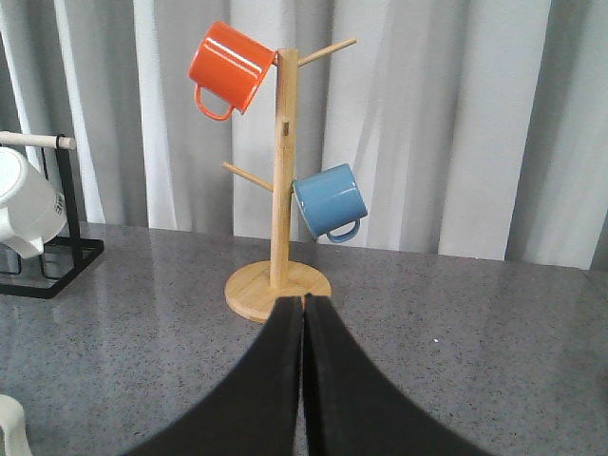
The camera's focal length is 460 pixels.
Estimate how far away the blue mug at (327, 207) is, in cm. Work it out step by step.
Actual size ~ 6.8 cm
Edges: (303, 217), (360, 195)
Size in pixels = sqrt((360 - 303)**2 + (217 - 195)**2) = 61 px
Distance from the camera = focal length * actual size / size in pixels = 460 * 6.8 / 61 = 51.3 cm
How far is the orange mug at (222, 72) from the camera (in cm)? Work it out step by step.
Actual size ~ 6.9 cm
Edges: (193, 57), (256, 91)
Size in pixels = sqrt((256 - 193)**2 + (91 - 57)**2) = 72 px
Distance from the camera = focal length * actual size / size in pixels = 460 * 6.9 / 72 = 44.1 cm
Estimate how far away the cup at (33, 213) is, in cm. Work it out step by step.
Actual size ~ 10.0 cm
Edges: (33, 166), (33, 256)
Size in pixels = 256 - 166 = 90 px
Distance from the camera = focal length * actual size / size in pixels = 460 * 10.0 / 90 = 51.1 cm
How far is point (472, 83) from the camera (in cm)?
59.4
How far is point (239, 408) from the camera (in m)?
0.067
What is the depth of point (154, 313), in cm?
53.3
